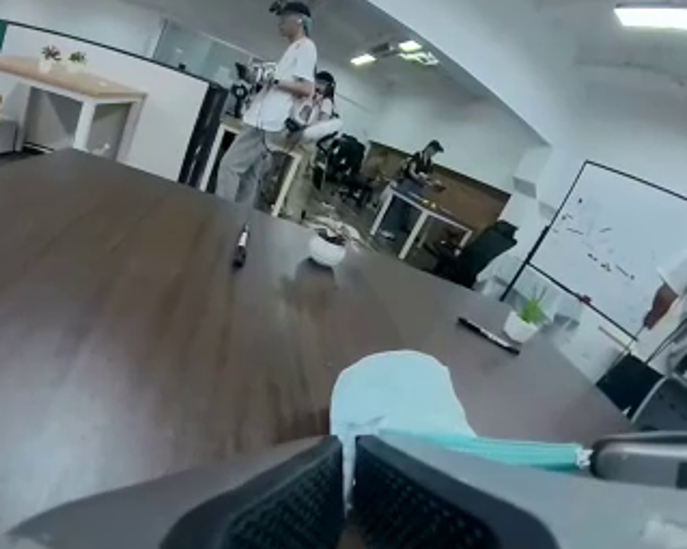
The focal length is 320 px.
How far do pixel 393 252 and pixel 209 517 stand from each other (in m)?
3.971

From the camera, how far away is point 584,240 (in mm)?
1876

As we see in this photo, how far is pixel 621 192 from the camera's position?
1.696 metres

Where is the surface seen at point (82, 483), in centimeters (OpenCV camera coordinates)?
(-13.3, 10.8, 12.3)

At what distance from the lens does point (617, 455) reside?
5.46 inches

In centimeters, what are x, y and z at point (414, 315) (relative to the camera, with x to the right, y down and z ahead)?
(11.6, 6.7, 52.3)

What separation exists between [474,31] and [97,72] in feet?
10.114

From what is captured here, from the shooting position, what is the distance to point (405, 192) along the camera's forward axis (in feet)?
13.096

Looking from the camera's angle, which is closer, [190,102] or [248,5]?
[190,102]

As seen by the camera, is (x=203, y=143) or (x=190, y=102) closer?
(x=190, y=102)

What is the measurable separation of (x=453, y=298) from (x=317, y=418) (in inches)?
21.56

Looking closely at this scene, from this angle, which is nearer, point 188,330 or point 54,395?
point 54,395

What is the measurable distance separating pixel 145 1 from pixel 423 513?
5691 millimetres

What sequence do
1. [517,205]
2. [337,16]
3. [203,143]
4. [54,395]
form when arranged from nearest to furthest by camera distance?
[54,395]
[203,143]
[517,205]
[337,16]

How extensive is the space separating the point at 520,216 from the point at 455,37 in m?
2.054

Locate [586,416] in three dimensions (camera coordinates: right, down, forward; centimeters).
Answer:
(42.2, 24.7, 46.3)

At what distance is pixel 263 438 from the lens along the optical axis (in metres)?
0.207

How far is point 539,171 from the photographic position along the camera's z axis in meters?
3.284

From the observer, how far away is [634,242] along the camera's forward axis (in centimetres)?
158.8

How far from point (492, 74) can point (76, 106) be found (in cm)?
353.2

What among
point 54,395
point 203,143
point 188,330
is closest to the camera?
point 54,395

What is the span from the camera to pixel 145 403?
184 millimetres

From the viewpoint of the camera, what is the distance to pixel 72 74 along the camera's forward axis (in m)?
1.371
